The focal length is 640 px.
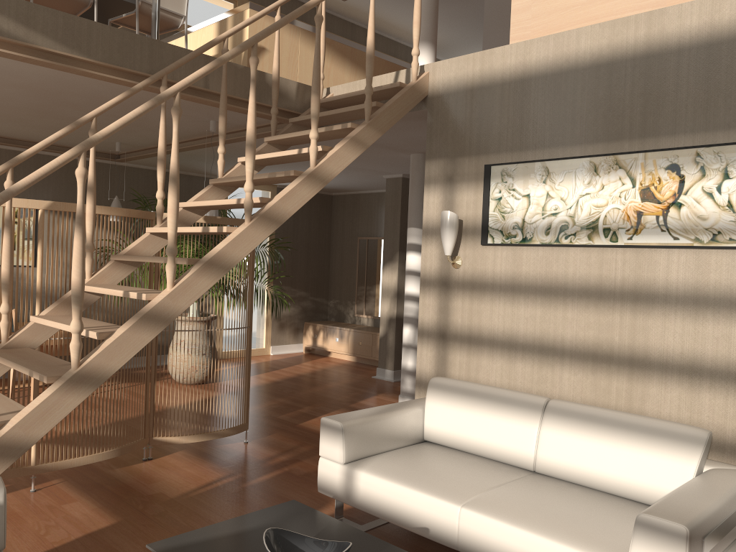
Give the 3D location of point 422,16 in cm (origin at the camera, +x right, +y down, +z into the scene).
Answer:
(50, -240, 590)

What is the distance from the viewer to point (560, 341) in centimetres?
353

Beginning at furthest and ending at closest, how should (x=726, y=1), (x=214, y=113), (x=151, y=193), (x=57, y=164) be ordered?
(x=151, y=193), (x=214, y=113), (x=726, y=1), (x=57, y=164)

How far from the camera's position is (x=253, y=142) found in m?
3.24

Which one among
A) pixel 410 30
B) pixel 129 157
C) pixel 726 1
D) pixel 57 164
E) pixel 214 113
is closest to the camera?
pixel 57 164

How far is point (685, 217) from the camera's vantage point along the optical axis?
3074 mm

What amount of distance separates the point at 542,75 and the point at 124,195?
213 inches

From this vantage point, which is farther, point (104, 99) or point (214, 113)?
point (214, 113)

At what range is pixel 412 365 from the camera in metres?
5.95

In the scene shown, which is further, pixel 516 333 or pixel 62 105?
pixel 62 105

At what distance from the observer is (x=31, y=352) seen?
127 inches

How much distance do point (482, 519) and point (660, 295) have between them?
1.45m

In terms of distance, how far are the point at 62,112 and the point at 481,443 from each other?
4192 millimetres

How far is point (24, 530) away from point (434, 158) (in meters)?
3.10

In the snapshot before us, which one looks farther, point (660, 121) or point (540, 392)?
point (540, 392)

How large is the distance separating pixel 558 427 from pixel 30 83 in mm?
3954

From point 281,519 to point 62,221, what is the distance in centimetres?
216

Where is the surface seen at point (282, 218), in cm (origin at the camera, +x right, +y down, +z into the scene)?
(-45, -31, 339)

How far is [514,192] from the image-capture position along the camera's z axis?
12.2 ft

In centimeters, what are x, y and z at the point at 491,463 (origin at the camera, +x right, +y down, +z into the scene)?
(62, 93, 317)

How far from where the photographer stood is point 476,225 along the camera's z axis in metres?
3.93

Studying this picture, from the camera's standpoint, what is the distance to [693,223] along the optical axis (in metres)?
3.05

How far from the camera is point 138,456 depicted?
14.1 ft
